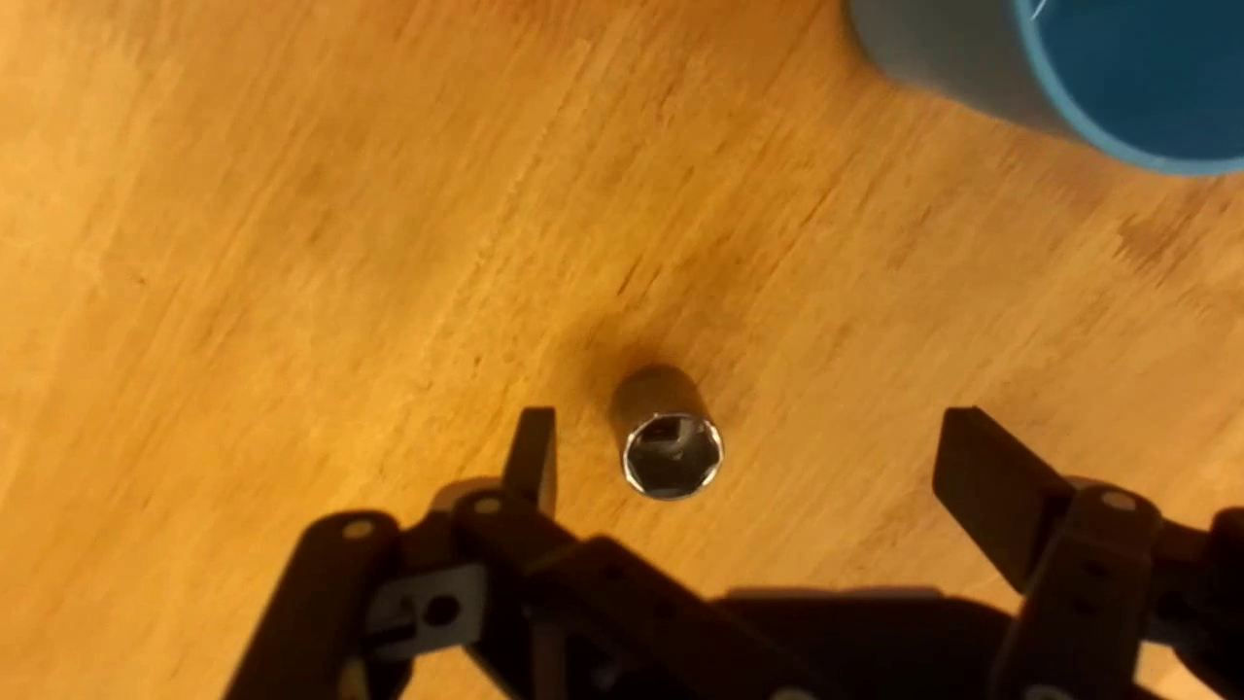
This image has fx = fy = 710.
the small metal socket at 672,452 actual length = 4 centimetres
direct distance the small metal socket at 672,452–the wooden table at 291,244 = 11 centimetres
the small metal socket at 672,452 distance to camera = 18 centimetres
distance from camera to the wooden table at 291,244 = 18 centimetres
